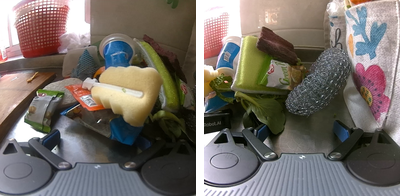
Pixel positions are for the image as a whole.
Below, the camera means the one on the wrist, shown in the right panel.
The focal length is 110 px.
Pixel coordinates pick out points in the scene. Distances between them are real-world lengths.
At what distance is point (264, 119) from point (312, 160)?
11.3 cm

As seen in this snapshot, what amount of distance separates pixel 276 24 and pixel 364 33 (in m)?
0.274

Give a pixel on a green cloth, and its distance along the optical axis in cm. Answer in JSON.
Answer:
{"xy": [249, 65], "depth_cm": 14.1}

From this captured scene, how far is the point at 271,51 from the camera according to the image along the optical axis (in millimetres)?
149

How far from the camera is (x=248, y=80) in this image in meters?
0.138

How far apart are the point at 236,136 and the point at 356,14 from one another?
171 mm

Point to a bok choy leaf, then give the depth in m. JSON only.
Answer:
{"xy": [265, 111], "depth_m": 0.158}

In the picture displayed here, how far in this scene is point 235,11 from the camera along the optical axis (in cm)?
29.2

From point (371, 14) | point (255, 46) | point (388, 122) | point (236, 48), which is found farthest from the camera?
point (236, 48)

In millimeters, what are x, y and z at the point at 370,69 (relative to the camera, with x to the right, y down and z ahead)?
(73, -31, 102)

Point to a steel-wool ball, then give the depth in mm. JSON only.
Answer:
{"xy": [320, 84], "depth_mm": 126}

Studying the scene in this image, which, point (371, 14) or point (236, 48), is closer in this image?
point (371, 14)

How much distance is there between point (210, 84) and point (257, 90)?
10.2cm

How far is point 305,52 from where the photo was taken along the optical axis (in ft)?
0.990

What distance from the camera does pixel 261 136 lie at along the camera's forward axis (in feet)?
0.348

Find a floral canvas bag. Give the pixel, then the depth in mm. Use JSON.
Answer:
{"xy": [377, 67], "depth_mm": 91}

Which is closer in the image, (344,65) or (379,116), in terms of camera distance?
(379,116)

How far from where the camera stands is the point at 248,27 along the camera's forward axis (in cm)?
28.2

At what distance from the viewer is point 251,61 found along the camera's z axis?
14.3 centimetres

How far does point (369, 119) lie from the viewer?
0.424 feet

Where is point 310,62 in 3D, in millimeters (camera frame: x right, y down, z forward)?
(23, -100, 310)

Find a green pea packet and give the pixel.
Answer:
(282,73)
